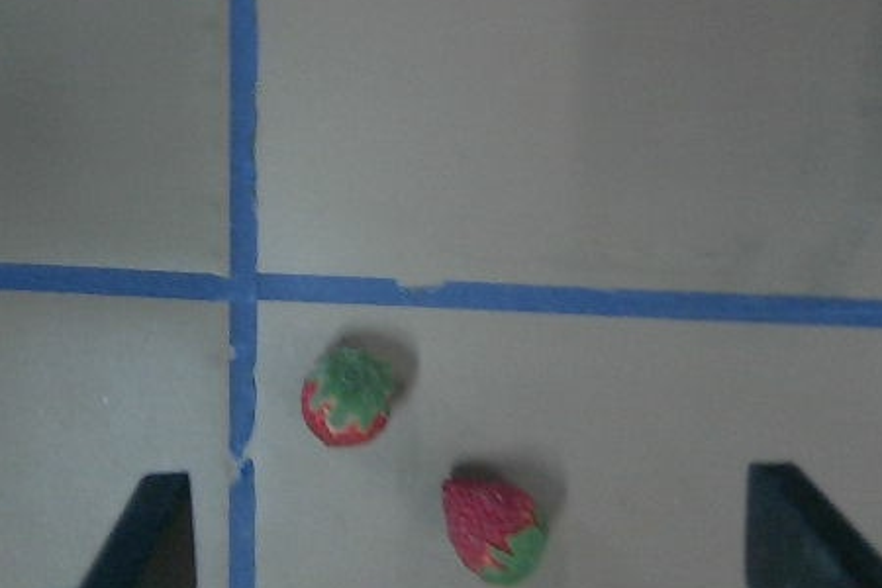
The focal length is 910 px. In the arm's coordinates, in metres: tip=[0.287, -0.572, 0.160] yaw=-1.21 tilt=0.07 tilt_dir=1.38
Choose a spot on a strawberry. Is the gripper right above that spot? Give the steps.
Strawberry: pixel (490, 516)
Where the gripper would land: (462, 299)
Offset right in the picture ≈ 0.008 m
Offset up in the picture ≈ -0.067 m
Picture right, in the arm's axes = (cos(yaw), sin(yaw)) = (cos(-1.21), sin(-1.21)) = (0.353, -0.936)
Picture up, in the arm's axes = (-sin(yaw), cos(yaw)) = (0.936, 0.353)
Move = offset right * picture right + offset up * picture up = 0.008 * (0.353, -0.936) + (-0.067) * (0.936, 0.353) = (-0.060, -0.031) m
New position = tip + move = (0.287, -0.572) + (-0.060, -0.031) = (0.227, -0.603) m
Distance to move = sqrt((-0.060)^2 + (-0.031)^2) = 0.068 m
Lined up (within 0.02 m)? 0.068 >= 0.02, so no
